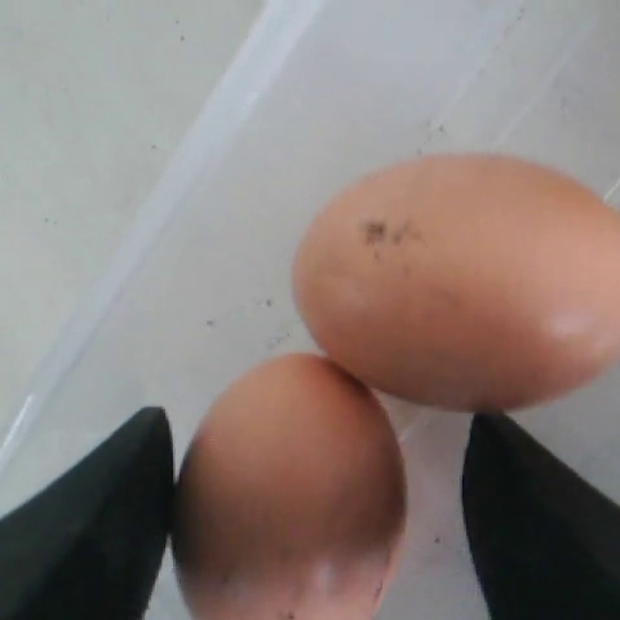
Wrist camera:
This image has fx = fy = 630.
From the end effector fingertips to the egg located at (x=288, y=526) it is 2.6 cm.
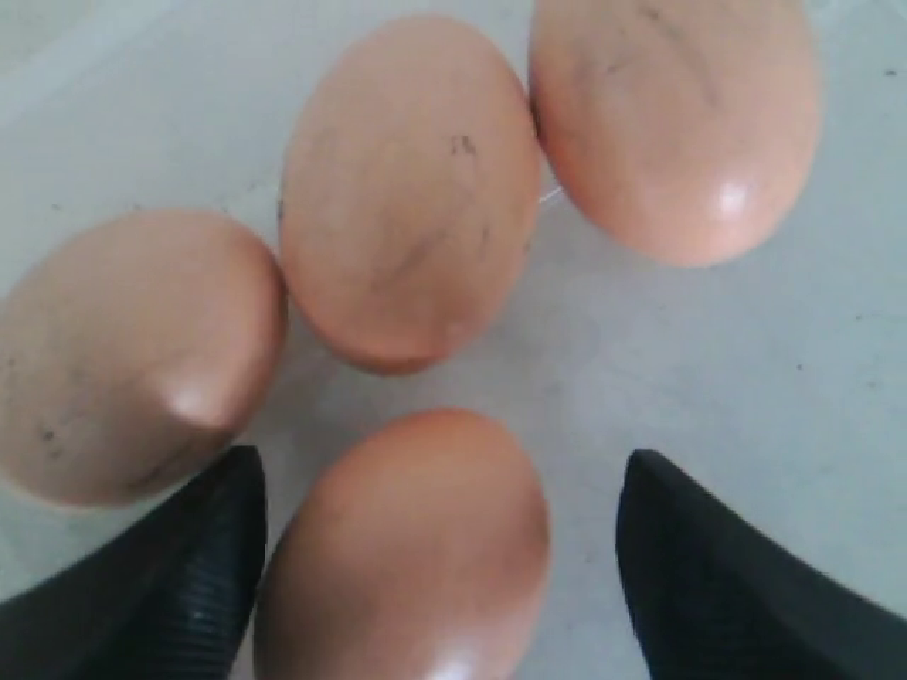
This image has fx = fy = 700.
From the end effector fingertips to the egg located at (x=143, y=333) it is 5.6 cm.
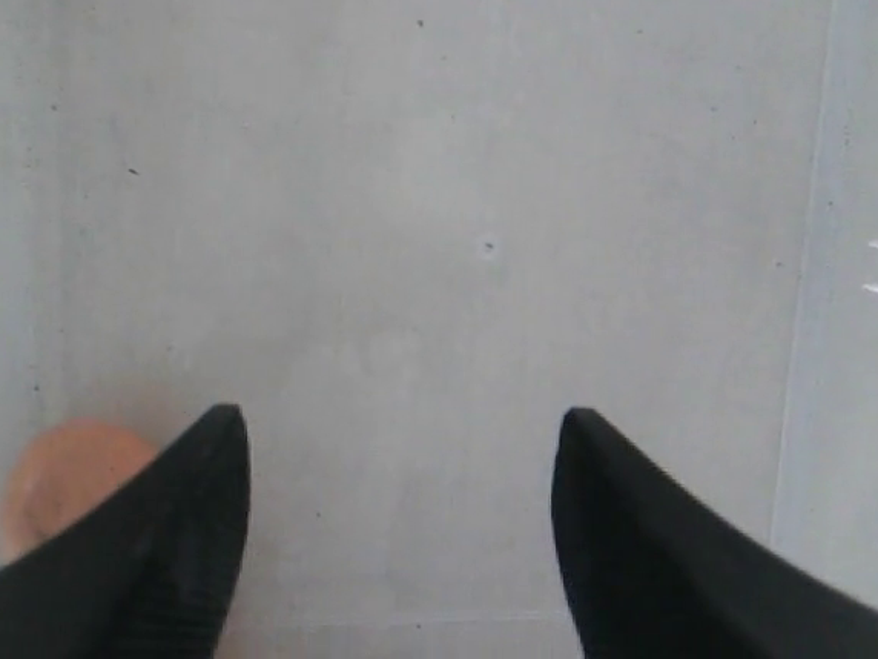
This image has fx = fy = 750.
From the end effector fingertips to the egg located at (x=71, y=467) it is 10.3 cm.
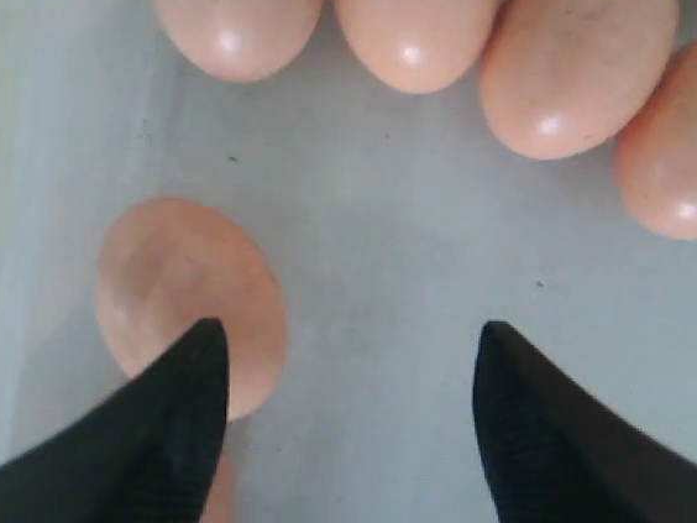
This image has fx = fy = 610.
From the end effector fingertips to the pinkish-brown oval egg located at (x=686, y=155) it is 9.3 cm.
